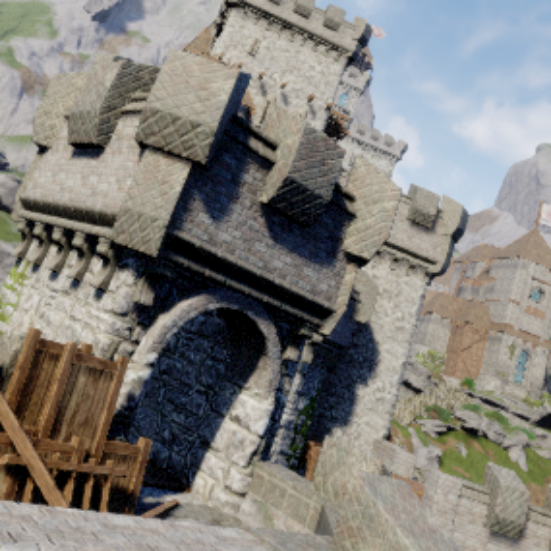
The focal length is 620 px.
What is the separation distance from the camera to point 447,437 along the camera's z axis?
6238 cm

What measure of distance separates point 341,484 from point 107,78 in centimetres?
896

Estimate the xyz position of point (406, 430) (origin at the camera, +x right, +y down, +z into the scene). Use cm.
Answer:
(1187, 1322, 6066)

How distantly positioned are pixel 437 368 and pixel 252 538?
2858 inches

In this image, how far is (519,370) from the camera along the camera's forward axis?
245 ft

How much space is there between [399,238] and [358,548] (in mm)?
25758

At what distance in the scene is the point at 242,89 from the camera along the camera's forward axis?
11.4m

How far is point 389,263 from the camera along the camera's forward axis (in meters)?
33.7

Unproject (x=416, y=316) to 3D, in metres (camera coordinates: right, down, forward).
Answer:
(7.45, 1.82, 34.10)

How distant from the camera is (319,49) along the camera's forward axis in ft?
150

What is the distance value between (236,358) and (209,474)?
2.28 meters

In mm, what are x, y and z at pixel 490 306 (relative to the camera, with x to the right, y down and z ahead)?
(26127, 3036, 78391)

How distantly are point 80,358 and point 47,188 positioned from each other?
5.16 meters

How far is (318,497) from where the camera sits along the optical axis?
12.2 metres

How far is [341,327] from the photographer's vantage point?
97.1ft

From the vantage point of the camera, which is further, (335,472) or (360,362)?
(360,362)

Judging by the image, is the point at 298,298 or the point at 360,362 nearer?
the point at 298,298

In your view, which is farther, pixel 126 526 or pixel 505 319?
pixel 505 319

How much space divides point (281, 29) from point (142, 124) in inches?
1501

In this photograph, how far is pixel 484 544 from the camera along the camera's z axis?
89.6 ft

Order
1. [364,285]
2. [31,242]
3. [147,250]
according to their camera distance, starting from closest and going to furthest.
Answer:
[147,250] < [31,242] < [364,285]

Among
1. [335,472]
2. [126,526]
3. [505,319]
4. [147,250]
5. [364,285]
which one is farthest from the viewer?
[505,319]

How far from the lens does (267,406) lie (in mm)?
13391
